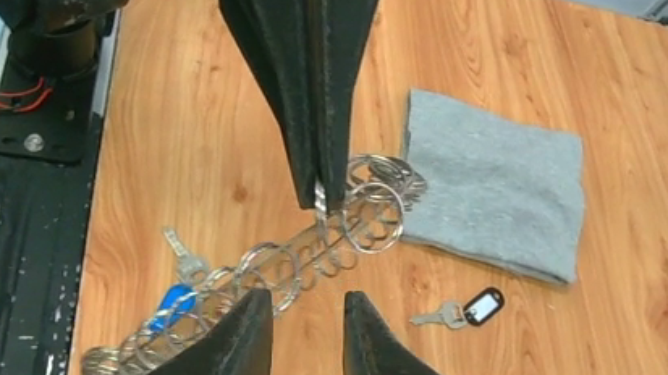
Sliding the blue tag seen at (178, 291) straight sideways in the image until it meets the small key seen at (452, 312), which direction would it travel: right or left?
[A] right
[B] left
A
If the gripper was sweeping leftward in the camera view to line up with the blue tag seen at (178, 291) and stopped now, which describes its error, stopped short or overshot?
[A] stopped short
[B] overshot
A
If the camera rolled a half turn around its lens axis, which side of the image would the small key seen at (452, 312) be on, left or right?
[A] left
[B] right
A
